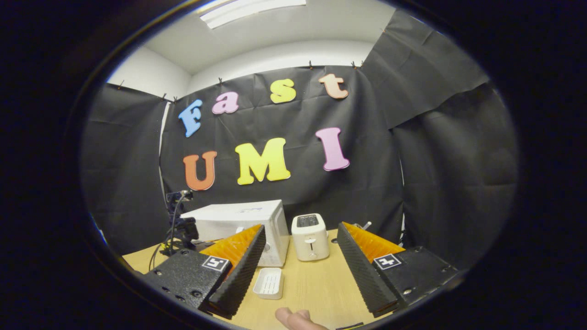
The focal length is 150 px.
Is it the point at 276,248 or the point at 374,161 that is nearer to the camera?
the point at 276,248

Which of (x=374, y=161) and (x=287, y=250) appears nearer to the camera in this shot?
(x=287, y=250)

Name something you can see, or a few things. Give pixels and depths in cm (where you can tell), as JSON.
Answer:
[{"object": "tray", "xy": [269, 282]}, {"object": "toaster", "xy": [311, 237], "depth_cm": 47.0}, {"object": "microwave", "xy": [238, 220], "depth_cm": 45.2}, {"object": "person", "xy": [295, 318]}]

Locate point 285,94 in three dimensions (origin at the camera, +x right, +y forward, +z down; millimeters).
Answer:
(-74, 973, -623)

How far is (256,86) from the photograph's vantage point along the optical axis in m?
0.993

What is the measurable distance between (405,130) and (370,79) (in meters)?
0.578

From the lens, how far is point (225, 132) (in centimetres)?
96.6

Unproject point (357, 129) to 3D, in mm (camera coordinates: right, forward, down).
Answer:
(420, 894, -298)

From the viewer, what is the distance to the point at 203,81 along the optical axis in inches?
46.74

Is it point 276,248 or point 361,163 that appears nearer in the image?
point 276,248

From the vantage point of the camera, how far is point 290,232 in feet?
2.771

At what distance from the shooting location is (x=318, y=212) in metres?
0.872

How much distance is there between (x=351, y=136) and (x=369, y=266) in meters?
0.931

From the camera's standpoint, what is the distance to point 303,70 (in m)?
0.982

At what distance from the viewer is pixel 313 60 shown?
1015mm

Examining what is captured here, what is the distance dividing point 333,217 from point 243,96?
3.932 feet

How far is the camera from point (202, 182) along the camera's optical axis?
895mm

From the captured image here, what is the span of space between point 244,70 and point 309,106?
2.769ft
